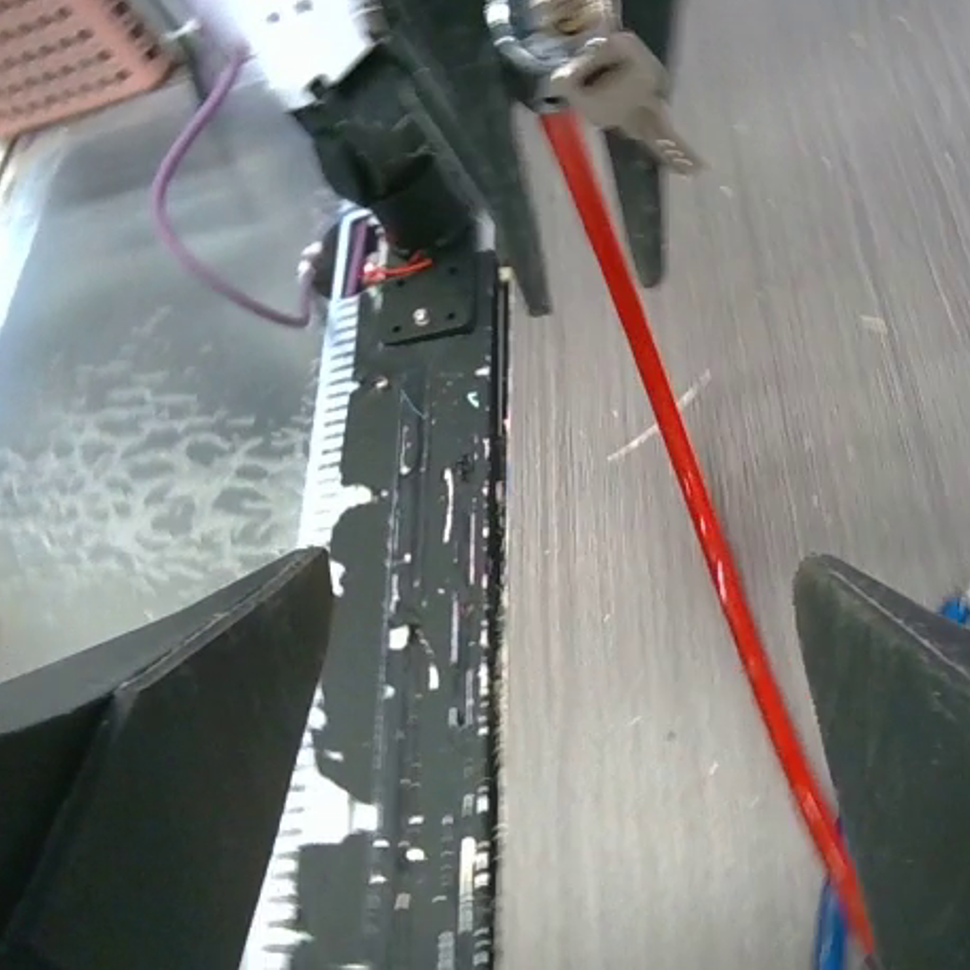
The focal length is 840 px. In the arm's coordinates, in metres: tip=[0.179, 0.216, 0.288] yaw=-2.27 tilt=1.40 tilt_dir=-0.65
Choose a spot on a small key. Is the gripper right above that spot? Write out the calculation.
Small key: pixel (615, 81)
Where the gripper would land: (713, 801)
Error right in the picture ≈ 0.017 m (as if seen from straight overhead; perspective puts the point's pixel left of the landing spot)
Error up in the picture ≈ 0.101 m
Picture right, in the arm's axes = (cos(yaw), sin(yaw)) = (cos(-2.27), sin(-2.27)) = (-0.644, -0.765)
Picture up, in the arm's axes = (-sin(yaw), cos(yaw)) = (0.765, -0.644)
Move = error right × picture right + error up × picture up = 0.017 × (-0.644, -0.765) + 0.101 × (0.765, -0.644) = (0.066, -0.078) m
Target = tip + move = (0.179, 0.216) + (0.066, -0.078) = (0.245, 0.138) m
Length of the move = √(0.066² + (-0.078)²) = 0.102 m
Lined up (within 0.02 m)? 0.102 ≥ 0.02, so no
